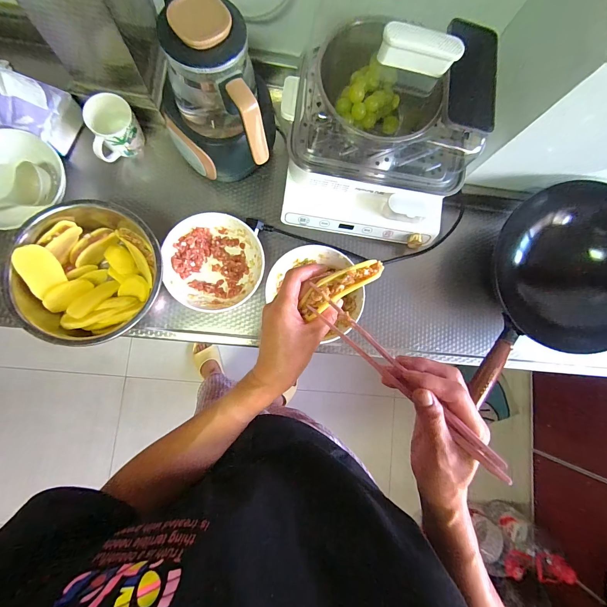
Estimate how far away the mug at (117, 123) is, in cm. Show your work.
Edges: (102, 92), (123, 157)
Physical size ≈ 12.8 cm
Size in the image = √((123 - 102)² + (157 - 92)²) = 68 px
Focal length ≈ 300 px
Depth = focal length · physical size / size in the image = 300 · 12.8 / 68 = 56.5 cm
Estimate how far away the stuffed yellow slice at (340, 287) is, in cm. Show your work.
Edges: (299, 311), (379, 260)
Physical size ≈ 10.5 cm
Size in the image = √((379 - 299)² + (311 - 260)²) = 95 px
Depth = focal length · physical size / size in the image = 300 · 10.5 / 95 = 33.2 cm
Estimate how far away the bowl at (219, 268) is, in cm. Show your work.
Edges: (162, 261), (265, 261)
Physical size ≈ 19.5 cm
Size in the image = 265 - 162 = 103 px
Depth = focal length · physical size / size in the image = 300 · 19.5 / 103 = 56.8 cm
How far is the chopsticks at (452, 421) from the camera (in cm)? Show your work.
Edges: (309, 287), (509, 475)
Physical size ≈ 26.5 cm
Size in the image = √((509 - 309)² + (475 - 287)²) = 274 px
Depth = focal length · physical size / size in the image = 300 · 26.5 / 274 = 29.0 cm
